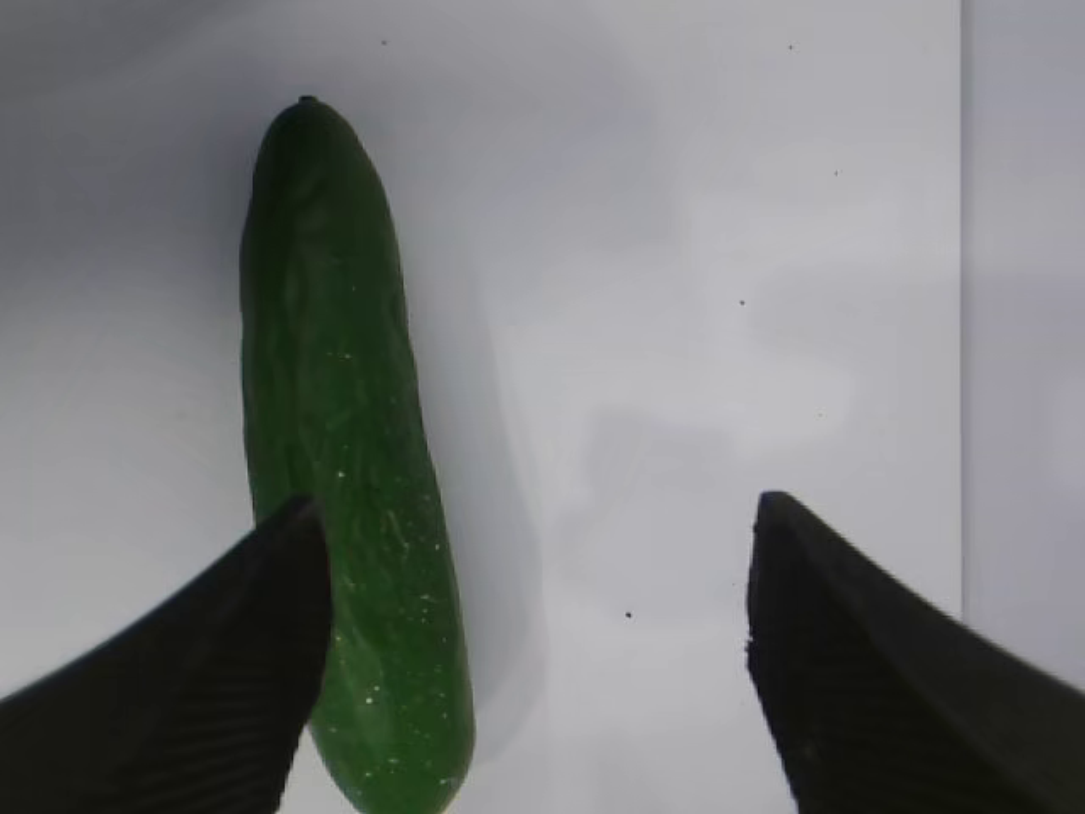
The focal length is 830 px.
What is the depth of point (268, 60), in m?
0.207
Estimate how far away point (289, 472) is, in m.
0.171
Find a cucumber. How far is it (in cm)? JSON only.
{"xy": [348, 477], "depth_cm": 16.7}
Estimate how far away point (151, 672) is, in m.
0.075
